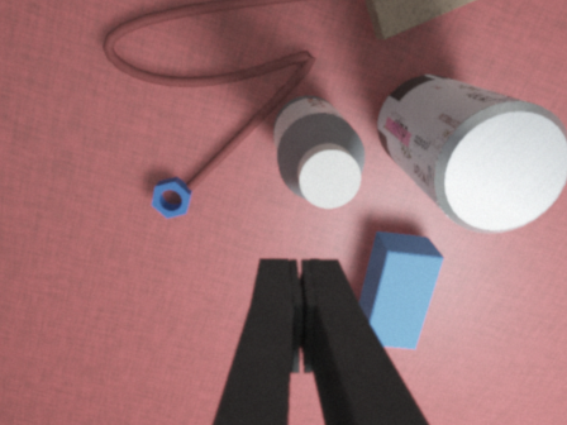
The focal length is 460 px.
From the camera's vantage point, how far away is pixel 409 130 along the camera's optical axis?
263 mm

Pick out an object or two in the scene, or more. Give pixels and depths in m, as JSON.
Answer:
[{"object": "nut", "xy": [167, 206], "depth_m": 0.340}, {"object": "block", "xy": [400, 286], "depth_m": 0.343}, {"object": "can", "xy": [476, 151], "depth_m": 0.215}, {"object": "bottle", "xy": [318, 152], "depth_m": 0.224}]

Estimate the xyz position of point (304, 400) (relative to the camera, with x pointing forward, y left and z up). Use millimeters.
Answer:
(427, -19, -175)

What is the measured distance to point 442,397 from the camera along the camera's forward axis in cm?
43.4

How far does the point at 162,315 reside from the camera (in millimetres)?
384

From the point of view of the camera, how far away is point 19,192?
1.106ft

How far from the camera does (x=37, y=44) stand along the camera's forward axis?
11.78 inches

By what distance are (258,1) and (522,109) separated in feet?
0.560

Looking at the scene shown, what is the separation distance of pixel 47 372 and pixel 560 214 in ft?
1.472

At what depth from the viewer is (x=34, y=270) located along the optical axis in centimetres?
36.2

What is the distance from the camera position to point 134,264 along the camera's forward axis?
365mm

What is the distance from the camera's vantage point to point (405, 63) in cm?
31.7

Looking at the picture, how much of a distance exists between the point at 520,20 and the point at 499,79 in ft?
0.125

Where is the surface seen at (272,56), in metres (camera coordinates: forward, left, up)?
(0.310, 0.008, 0.105)

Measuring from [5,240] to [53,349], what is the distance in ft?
0.349
